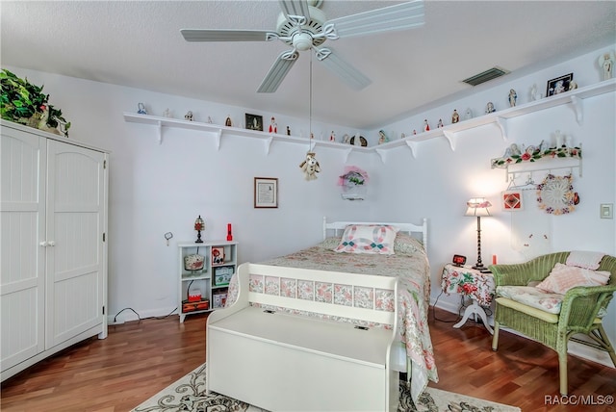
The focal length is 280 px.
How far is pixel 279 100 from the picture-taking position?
11.6ft

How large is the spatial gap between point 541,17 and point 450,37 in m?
0.58

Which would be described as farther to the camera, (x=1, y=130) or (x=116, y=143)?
(x=116, y=143)

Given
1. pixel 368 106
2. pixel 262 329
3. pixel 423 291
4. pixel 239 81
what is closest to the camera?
pixel 262 329

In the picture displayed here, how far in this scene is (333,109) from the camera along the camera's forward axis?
3848 millimetres

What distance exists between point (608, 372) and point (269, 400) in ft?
8.59

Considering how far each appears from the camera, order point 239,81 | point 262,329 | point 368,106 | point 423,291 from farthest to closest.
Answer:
point 368,106 > point 239,81 > point 423,291 > point 262,329

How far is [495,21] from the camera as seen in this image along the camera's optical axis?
6.68ft

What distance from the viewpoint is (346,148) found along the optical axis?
14.7ft

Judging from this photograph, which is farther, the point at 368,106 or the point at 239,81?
the point at 368,106

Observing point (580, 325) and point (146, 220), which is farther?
point (146, 220)

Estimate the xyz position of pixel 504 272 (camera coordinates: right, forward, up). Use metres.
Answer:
(1.85, 2.64, -0.63)

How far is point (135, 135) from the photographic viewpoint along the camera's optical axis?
3.25 m

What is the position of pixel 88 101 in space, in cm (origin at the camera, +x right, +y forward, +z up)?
(-237, 303, 113)

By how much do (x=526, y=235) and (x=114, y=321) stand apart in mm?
4491

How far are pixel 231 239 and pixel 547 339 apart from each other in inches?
126

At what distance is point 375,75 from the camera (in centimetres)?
286

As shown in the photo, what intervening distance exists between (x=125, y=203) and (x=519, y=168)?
14.2ft

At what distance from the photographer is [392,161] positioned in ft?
14.8

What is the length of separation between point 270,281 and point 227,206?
5.81 feet

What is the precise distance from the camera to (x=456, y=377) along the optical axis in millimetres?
2135

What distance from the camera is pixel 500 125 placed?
9.89ft

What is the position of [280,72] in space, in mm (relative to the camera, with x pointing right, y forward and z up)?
(-181, 1853, 881)
